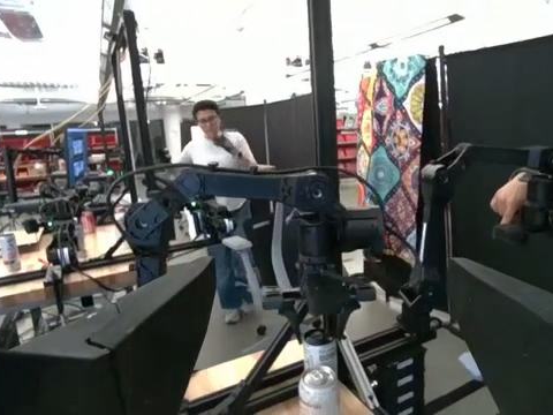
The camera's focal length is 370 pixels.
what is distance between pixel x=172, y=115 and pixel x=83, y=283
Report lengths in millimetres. I'd say 4022 mm.
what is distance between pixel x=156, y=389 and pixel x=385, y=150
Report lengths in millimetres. I'd say 2699 mm.
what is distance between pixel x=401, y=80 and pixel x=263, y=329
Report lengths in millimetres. I'd say 1908 mm.
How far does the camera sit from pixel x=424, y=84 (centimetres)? I'd say 222 cm.
